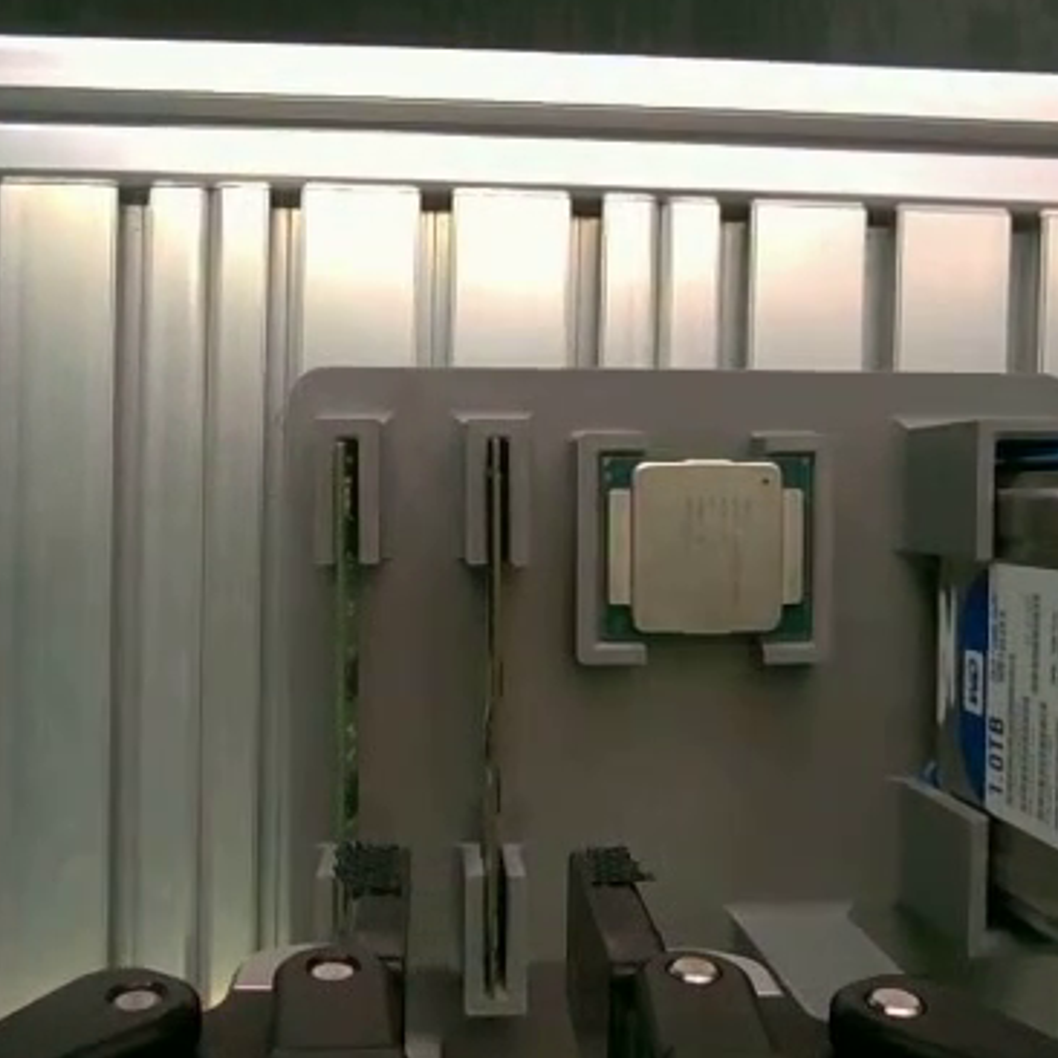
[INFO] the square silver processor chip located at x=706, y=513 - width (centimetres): 3.8
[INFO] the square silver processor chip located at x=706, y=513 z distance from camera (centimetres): 28.3
